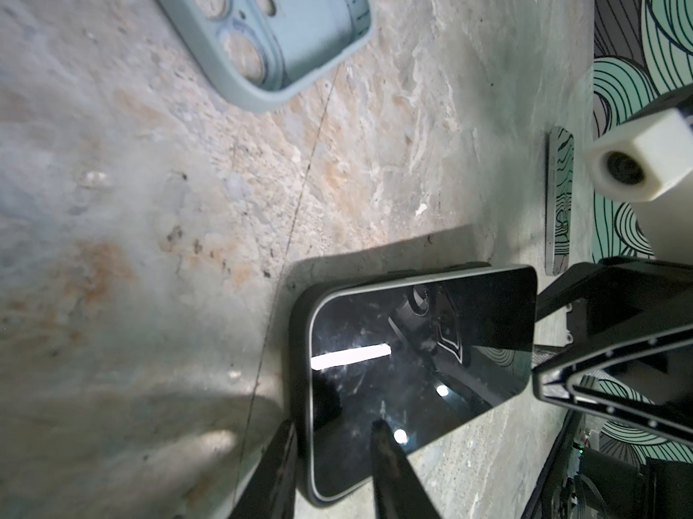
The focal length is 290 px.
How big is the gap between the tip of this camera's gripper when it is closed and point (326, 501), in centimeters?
2.2

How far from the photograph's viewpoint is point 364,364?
0.10 metres

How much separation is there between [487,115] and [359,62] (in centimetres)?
13.1

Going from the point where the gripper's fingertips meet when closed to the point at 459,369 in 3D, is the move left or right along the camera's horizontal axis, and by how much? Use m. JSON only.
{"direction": "right", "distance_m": 0.058}

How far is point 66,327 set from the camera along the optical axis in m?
0.06

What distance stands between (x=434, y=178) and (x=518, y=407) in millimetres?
228

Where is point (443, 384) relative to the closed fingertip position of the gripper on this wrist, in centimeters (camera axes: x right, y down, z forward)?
(4.9, 0.0, 4.0)

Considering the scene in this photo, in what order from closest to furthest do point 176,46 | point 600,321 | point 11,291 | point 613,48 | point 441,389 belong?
1. point 11,291
2. point 176,46
3. point 441,389
4. point 600,321
5. point 613,48

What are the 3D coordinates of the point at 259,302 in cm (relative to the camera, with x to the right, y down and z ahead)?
(-2.8, 1.3, 9.2)

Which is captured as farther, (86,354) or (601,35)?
(601,35)

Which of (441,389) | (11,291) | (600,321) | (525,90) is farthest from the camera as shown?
(525,90)

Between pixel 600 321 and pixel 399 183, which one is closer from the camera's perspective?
pixel 399 183

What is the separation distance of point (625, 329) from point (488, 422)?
0.12 m

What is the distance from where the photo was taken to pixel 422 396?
0.405ft

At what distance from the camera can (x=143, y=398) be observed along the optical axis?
0.07 meters

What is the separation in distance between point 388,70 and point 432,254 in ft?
0.29

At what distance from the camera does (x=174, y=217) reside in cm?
7.5

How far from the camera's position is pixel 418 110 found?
15.4 centimetres

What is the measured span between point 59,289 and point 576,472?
51.6 centimetres

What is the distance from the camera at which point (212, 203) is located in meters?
0.08

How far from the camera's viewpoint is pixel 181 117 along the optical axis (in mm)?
76

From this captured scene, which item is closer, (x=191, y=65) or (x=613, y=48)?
(x=191, y=65)

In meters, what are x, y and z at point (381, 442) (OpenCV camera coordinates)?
(0.010, 0.048, 0.082)

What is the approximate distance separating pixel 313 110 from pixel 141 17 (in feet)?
0.17

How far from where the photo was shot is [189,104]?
0.08m

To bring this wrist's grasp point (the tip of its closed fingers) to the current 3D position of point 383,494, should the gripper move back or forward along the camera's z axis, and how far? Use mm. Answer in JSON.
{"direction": "back", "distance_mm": 21}

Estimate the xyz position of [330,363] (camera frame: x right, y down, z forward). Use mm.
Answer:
(-5, 32, 95)
